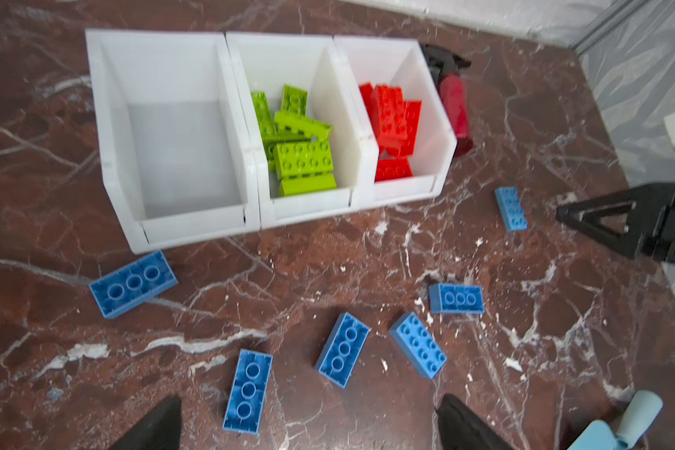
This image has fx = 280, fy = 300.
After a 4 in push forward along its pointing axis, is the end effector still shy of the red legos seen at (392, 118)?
Yes.
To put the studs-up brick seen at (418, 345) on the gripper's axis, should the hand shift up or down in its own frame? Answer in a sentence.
To aim directly at the studs-up brick seen at (418, 345), the end effector must shift, in its own frame, down.
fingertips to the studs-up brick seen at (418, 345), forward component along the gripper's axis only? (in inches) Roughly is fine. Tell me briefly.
7 in.
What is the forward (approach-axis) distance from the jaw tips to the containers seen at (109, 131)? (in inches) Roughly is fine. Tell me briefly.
7 in.
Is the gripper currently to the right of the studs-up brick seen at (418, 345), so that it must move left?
No.
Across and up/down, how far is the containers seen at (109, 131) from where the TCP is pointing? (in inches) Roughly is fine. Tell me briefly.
Approximately 6 in to the left and 3 in up.
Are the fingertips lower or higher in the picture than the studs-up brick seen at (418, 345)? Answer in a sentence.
The fingertips are lower in the picture.
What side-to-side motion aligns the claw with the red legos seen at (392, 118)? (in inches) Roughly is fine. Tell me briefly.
4 in to the right, approximately.
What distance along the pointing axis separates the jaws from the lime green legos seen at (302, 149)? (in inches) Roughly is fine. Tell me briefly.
10 in forward.
